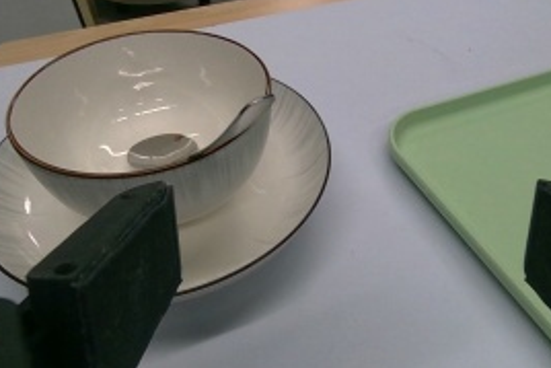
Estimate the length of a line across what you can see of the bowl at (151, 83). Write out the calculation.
Physical span ≈ 11.0 cm
Opposite edges: (9, 112), (265, 133)
Span in the image = √((265 - 9)² + (133 - 112)²) = 257 px
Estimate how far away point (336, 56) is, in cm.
36.5
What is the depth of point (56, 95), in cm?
21.3
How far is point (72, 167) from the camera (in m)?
0.210
